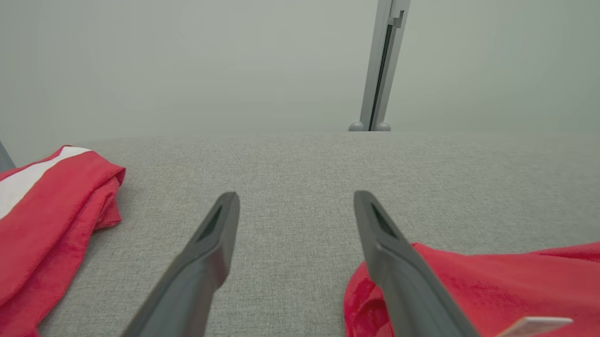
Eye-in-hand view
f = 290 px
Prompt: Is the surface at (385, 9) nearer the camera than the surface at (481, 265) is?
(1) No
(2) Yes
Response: 1

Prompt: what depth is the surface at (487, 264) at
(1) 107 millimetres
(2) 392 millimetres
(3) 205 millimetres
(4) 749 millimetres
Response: 3

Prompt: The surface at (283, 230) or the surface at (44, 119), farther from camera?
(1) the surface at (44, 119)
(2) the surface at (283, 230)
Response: 1

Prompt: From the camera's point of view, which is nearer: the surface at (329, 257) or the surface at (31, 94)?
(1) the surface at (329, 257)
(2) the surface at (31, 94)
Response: 1

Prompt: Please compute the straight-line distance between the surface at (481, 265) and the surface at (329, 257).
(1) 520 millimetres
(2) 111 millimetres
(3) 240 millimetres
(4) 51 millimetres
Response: 2

